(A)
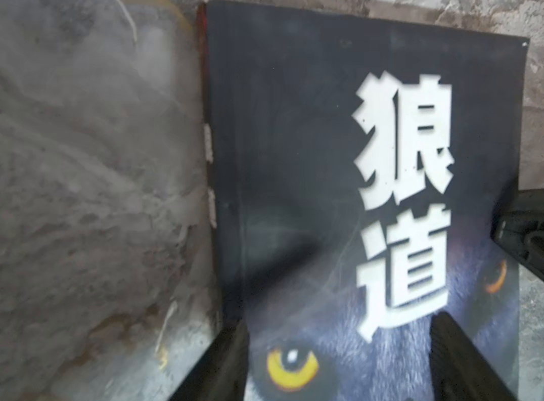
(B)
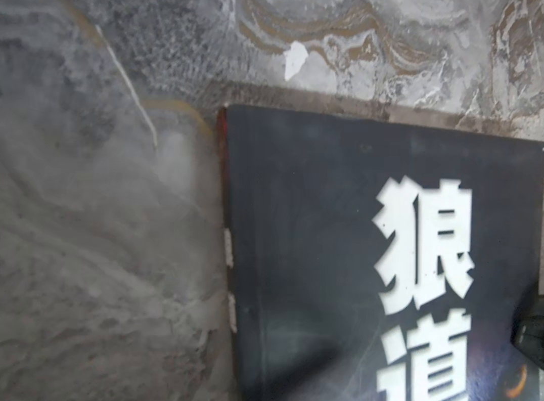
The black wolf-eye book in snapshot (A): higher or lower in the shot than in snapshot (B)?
Higher
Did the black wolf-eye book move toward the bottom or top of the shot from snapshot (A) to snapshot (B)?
Bottom
